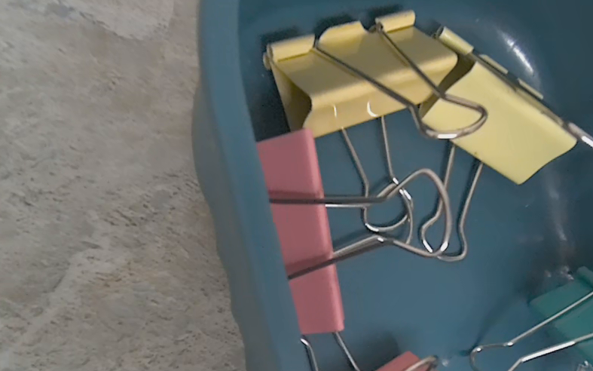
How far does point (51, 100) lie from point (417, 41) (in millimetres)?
102

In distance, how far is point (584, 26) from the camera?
18.8 cm

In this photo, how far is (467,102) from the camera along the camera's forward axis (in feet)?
0.515

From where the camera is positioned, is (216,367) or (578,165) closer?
(216,367)

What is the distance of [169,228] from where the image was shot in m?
0.134

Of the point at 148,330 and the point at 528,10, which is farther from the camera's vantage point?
the point at 528,10

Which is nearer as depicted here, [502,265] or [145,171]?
[145,171]

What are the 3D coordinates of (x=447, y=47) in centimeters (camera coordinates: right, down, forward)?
(4.7, -3.8, 15.9)

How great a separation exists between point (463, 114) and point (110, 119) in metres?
0.103

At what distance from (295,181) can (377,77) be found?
0.121ft

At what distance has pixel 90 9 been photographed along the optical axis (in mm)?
134

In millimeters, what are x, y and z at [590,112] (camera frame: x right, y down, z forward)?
(116, -26, 195)

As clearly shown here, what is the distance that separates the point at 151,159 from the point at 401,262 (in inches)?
3.31

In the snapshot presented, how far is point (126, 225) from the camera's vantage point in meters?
0.130

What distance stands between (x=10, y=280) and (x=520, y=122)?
15.5 centimetres

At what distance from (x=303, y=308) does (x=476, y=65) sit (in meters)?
0.086

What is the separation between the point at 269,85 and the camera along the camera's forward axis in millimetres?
155

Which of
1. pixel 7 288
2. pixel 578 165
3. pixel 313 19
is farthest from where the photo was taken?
pixel 578 165

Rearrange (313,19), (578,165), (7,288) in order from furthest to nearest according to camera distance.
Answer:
(578,165) > (313,19) > (7,288)

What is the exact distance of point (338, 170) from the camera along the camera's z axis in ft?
0.522

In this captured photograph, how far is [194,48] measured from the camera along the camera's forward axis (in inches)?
5.60

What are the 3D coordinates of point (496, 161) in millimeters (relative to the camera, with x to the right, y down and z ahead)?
(72, -7, 178)

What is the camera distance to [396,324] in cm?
16.3
